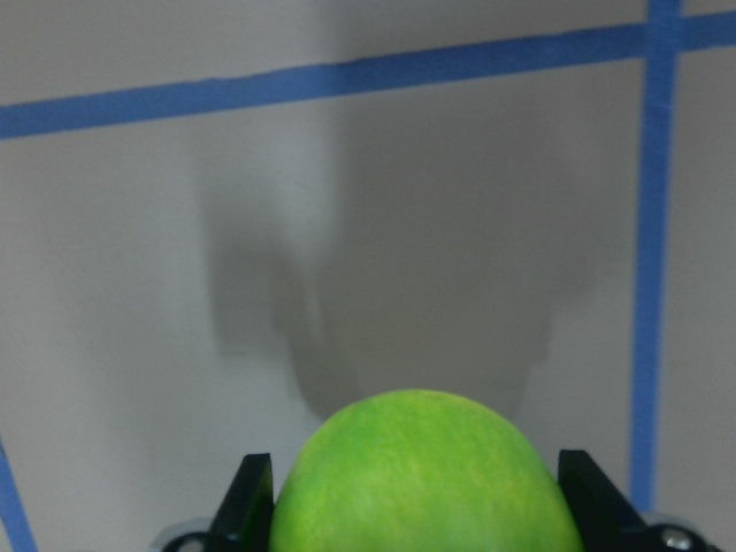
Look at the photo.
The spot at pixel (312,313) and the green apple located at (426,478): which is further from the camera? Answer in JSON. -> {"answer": "spot at pixel (312,313)"}
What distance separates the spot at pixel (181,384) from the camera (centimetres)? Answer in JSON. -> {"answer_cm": 19.3}
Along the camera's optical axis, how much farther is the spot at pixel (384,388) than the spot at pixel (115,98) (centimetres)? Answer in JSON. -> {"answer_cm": 2.9}
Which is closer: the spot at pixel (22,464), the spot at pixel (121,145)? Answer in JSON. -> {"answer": "spot at pixel (121,145)"}
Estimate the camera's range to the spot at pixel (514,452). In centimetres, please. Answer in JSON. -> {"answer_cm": 13.4}
